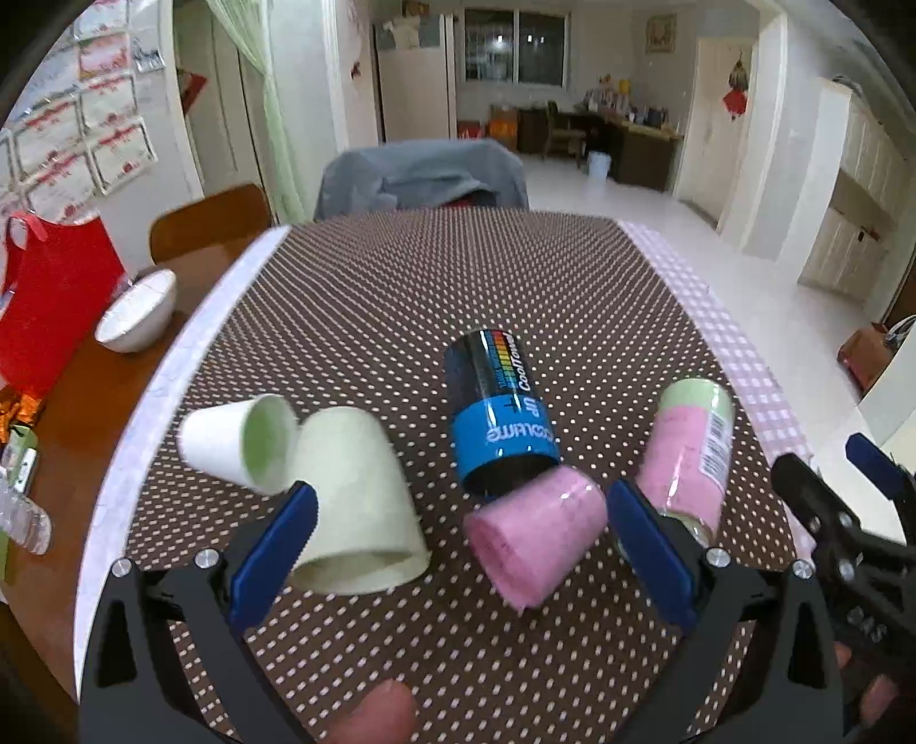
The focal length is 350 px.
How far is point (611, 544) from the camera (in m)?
0.211
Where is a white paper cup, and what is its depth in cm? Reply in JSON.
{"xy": [243, 443], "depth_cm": 19.7}
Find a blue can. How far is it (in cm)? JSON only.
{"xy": [504, 438], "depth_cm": 19.9}
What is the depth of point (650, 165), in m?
2.788
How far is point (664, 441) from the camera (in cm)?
20.5
